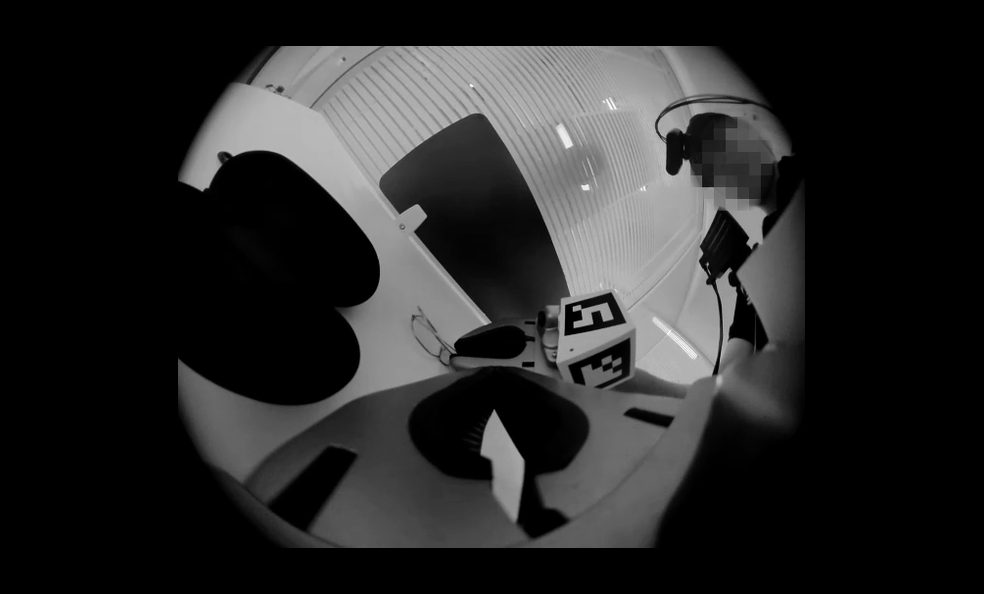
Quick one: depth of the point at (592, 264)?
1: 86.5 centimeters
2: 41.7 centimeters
2

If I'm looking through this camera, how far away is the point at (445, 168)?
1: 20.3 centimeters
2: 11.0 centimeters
1

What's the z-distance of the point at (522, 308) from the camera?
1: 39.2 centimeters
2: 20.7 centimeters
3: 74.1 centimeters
1

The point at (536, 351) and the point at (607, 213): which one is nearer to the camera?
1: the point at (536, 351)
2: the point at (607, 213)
1

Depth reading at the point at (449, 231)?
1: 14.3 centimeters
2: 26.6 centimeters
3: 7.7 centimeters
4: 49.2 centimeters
2

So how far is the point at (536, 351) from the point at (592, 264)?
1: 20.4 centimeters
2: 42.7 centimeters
2

